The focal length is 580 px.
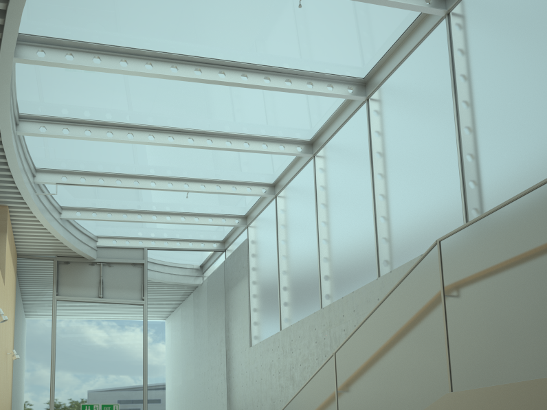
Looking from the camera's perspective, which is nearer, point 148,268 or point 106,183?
point 106,183

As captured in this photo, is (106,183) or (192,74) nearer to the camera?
(192,74)

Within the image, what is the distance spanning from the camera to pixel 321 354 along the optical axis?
875cm

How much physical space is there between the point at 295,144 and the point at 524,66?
4595 millimetres

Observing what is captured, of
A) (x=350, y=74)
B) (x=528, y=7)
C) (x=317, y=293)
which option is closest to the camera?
(x=528, y=7)

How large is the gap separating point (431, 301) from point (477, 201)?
2473 millimetres

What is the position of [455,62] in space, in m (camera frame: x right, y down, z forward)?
(1.91, -1.43, 6.85)

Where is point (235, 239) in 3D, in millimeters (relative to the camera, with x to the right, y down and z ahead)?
(-882, 796, 13738)

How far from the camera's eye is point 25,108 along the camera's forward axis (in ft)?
27.3

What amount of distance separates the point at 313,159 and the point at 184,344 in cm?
565

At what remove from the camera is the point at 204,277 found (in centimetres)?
1400

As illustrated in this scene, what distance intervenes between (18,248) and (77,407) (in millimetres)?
3576

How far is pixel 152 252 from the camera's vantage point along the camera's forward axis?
45.2ft

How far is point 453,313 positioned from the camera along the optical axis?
366cm

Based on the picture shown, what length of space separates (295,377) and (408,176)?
13.3ft

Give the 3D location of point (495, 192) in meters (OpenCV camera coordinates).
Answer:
(2.11, -0.09, 5.87)

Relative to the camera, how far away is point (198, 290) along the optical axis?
13.8 meters

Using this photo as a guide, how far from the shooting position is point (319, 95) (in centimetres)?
837

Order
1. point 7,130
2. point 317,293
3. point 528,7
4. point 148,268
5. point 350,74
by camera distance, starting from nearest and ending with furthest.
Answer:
point 528,7, point 7,130, point 350,74, point 317,293, point 148,268

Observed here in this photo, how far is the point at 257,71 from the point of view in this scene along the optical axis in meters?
8.08

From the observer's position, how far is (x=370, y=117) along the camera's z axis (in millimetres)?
8440

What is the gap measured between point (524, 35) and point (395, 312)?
3.09 m

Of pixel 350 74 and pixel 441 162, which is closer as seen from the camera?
pixel 441 162
